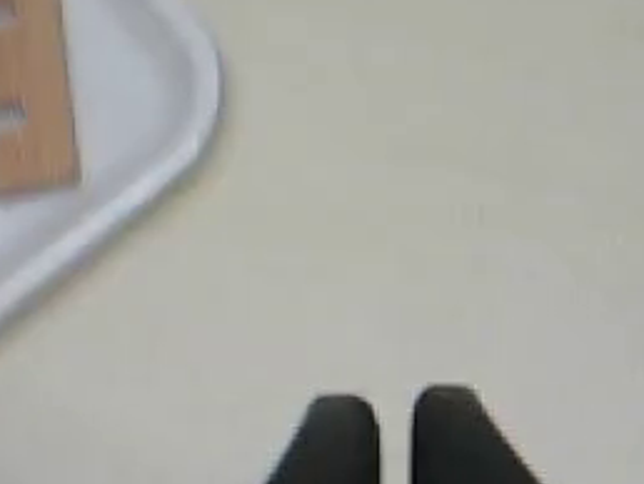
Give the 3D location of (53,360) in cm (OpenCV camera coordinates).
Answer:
(-7.3, 3.2, 33.9)

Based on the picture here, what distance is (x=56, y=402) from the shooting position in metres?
0.335

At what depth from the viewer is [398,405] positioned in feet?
1.059

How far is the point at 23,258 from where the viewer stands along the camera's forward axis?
34.5cm

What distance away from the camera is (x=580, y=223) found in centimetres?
33.0

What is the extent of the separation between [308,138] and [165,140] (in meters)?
0.041

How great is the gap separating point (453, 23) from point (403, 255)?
0.070m

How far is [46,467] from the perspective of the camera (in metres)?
0.331

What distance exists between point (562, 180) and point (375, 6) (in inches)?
2.95

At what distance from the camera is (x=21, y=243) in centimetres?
34.7

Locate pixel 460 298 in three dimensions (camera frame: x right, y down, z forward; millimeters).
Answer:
(37, 15, 328)

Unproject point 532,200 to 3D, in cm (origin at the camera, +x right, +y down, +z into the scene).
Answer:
(5.7, -1.1, 33.3)

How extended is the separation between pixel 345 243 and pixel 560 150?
0.064 metres

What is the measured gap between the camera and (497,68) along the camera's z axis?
344 millimetres

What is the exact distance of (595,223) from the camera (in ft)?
1.081

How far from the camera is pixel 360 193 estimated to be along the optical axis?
0.340 meters

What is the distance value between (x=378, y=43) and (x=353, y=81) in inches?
0.53

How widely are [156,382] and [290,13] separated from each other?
113 mm
